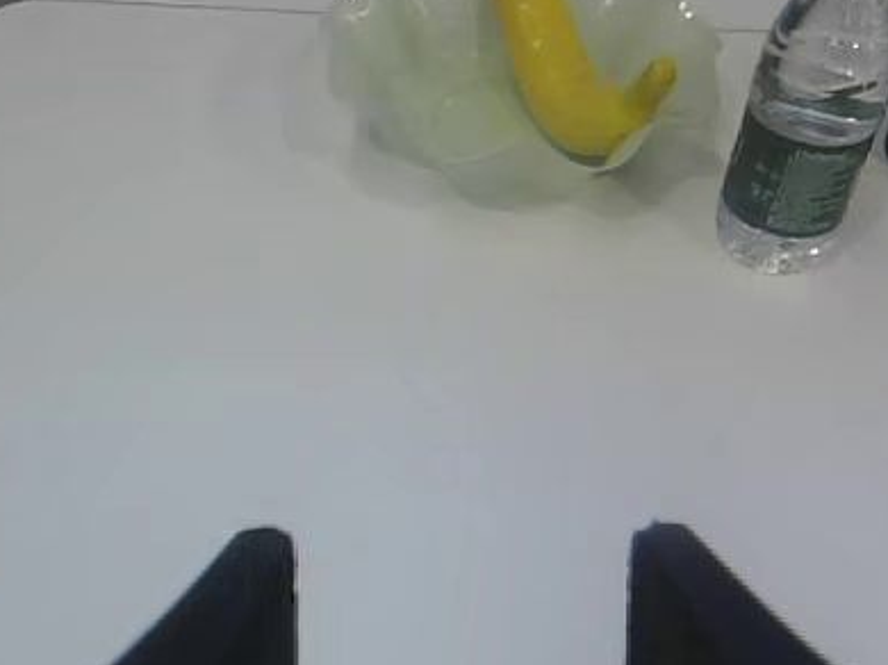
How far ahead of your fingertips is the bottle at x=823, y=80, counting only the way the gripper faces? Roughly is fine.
The bottle at x=823, y=80 is 15 inches ahead.
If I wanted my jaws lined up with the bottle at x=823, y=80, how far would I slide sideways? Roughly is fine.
Approximately 6 inches right.
